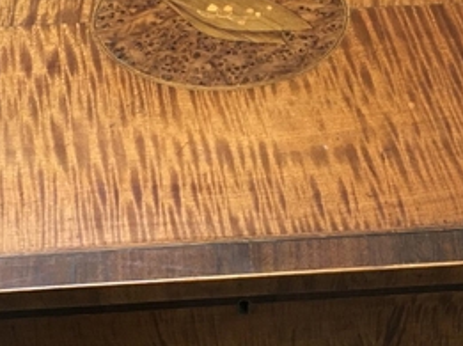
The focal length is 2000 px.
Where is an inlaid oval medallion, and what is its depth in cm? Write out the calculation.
Location: (220, 18)
Opposite edges: (93, 22), (346, 15)
Span in pixels = sqrt((346 - 93)**2 + (22 - 15)**2) = 253 px
Physical span ~ 13.5 cm
Depth = focal length * physical span / span in pixels = 2000 * 13.5 / 253 = 106.7 cm
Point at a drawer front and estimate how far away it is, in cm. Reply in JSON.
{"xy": [236, 336], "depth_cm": 98.4}
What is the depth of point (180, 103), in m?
1.01
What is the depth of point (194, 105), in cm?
101.3
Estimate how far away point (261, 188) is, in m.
0.97
